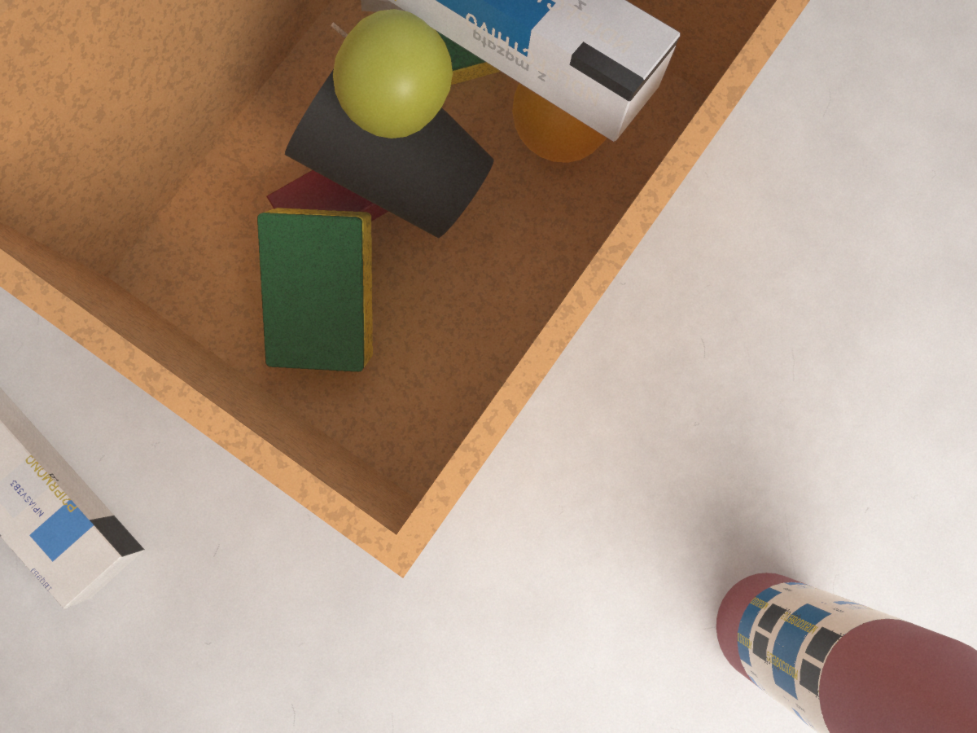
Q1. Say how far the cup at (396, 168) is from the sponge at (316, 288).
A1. Roughly 9.5 centimeters in a straight line.

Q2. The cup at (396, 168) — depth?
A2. It's 45.1 centimeters away.

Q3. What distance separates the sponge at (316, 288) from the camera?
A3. The sponge at (316, 288) sits about 48.5 centimeters away.

